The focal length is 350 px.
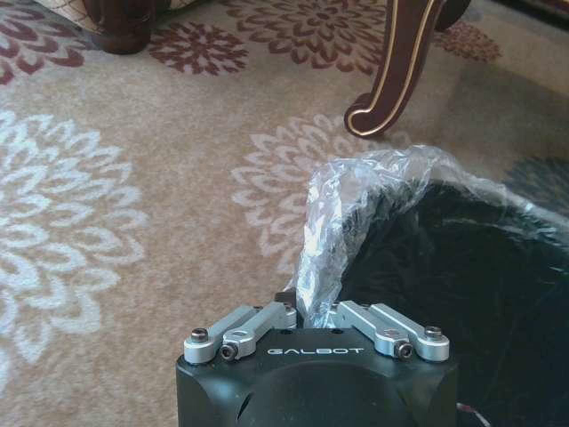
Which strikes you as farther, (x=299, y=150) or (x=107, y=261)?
(x=299, y=150)

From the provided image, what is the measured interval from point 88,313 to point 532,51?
4.779 ft

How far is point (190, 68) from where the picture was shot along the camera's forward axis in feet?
2.369

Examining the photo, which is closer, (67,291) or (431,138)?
(67,291)

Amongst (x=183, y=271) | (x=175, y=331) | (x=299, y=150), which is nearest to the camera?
(x=175, y=331)

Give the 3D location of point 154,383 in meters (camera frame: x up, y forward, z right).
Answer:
(-0.174, 0.368, -0.139)

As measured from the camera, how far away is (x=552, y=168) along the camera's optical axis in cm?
76.6

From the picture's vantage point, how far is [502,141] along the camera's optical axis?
0.790m

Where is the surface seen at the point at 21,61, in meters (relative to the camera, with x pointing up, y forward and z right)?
(0.283, 0.628, -0.478)

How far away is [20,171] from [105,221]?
0.152 meters

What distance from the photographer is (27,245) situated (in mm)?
429

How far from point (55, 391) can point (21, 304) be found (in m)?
0.109

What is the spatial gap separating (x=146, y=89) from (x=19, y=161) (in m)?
0.252

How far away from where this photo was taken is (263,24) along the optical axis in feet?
2.944

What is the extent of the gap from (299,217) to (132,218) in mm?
239

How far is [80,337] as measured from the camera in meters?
0.380

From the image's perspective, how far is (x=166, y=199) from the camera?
0.511 metres

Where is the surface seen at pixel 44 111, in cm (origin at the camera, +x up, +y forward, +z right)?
(17.5, 56.7, -39.6)

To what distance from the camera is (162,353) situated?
1.269 ft

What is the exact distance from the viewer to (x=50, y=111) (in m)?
0.570

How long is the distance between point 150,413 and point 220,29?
2.672ft

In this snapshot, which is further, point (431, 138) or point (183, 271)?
point (431, 138)

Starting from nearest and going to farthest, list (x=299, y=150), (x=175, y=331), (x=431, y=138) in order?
1. (x=175, y=331)
2. (x=299, y=150)
3. (x=431, y=138)
